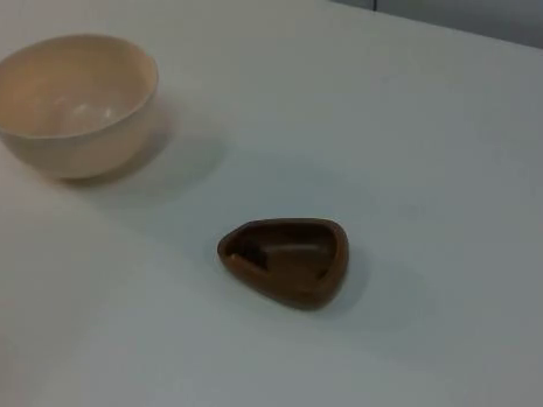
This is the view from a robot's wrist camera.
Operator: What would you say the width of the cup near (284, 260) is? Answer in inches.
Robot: about 4 inches
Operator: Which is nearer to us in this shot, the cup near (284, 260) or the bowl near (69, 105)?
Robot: the cup
